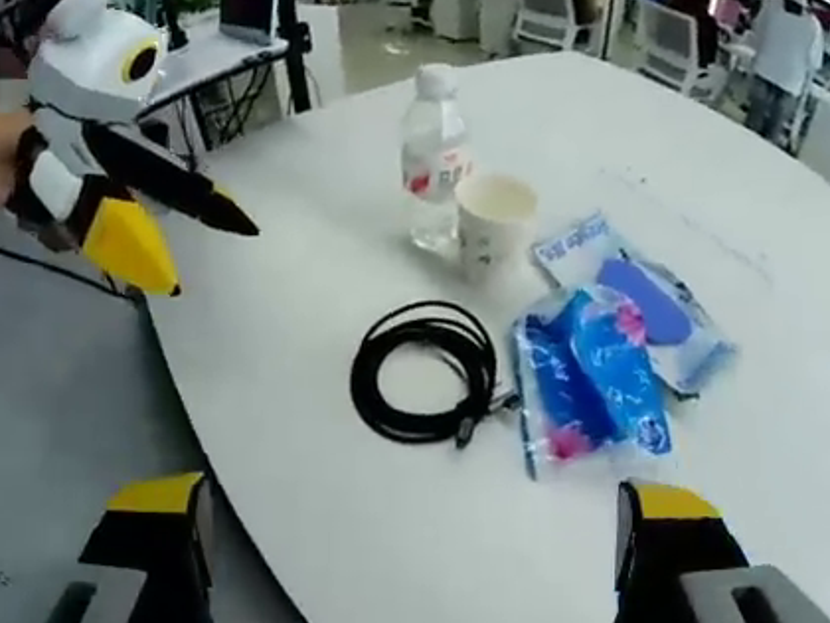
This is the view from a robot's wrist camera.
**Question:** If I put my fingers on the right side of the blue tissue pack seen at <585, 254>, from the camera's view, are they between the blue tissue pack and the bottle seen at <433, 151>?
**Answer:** no

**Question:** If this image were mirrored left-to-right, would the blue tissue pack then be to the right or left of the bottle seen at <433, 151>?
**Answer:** left

